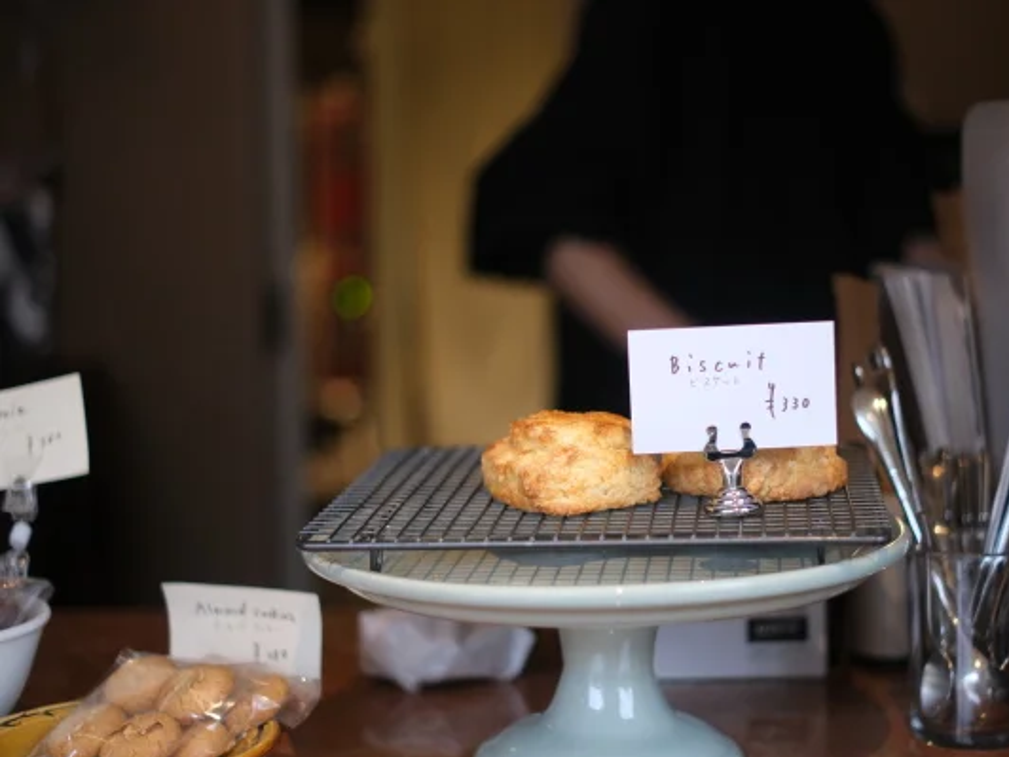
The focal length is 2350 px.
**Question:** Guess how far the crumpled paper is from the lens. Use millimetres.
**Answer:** It's 1180 millimeters away.

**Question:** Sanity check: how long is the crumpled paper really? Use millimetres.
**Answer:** I'd put the crumpled paper at 86 millimeters.

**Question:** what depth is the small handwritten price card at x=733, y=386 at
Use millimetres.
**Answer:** 1028 millimeters or so.

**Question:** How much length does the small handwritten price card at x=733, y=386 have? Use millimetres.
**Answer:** It comes to about 89 millimeters.

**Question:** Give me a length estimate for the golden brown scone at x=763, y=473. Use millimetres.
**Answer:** I'd guess 83 millimeters.

